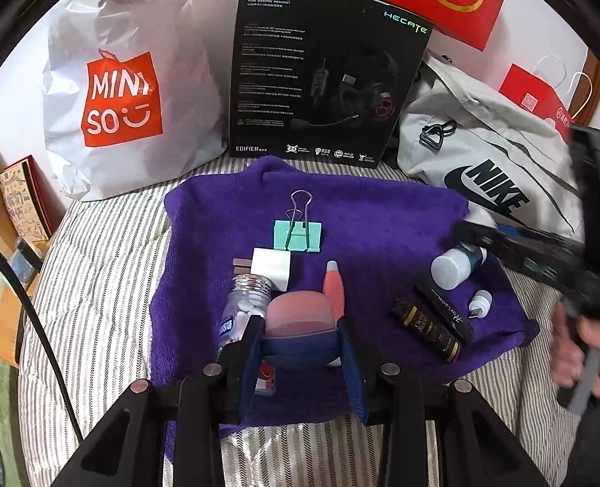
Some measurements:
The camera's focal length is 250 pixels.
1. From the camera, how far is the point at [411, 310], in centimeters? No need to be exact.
About 19 centimeters
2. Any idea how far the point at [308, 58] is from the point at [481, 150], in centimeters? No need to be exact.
About 24 centimeters
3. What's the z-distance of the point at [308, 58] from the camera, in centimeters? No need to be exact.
About 21 centimeters
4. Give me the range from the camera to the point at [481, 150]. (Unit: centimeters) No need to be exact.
About 24 centimeters
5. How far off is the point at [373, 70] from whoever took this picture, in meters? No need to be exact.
About 0.22 meters
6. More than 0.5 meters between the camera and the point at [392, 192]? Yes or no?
No
